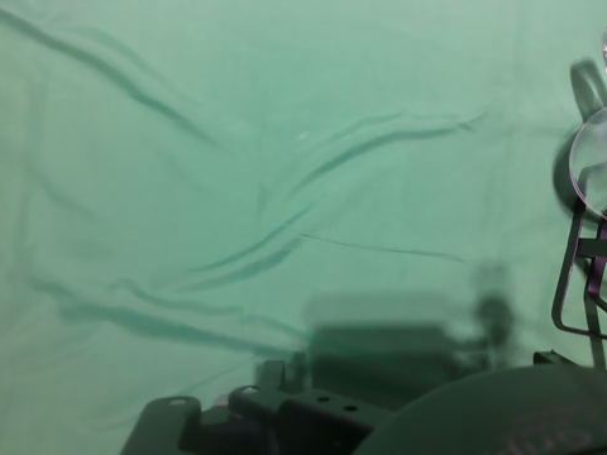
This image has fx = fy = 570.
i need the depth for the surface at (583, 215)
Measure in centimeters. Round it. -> 41 centimeters
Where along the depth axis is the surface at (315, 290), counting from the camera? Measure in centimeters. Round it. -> 42 centimeters
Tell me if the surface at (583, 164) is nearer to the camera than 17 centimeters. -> no
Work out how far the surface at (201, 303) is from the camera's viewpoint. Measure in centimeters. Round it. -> 42 centimeters
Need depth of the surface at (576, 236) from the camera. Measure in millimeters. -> 416 millimeters
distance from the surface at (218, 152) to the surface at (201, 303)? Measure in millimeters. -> 113 millimeters
